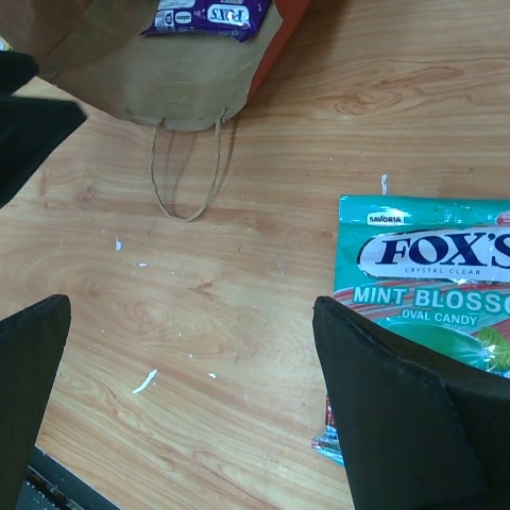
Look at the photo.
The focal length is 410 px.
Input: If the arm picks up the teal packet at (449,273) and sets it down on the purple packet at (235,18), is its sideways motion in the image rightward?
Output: no
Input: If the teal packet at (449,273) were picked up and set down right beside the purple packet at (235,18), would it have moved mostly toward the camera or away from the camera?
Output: away from the camera
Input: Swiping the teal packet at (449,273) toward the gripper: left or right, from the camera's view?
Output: left
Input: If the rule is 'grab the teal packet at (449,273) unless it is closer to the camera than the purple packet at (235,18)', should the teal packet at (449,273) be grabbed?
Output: no
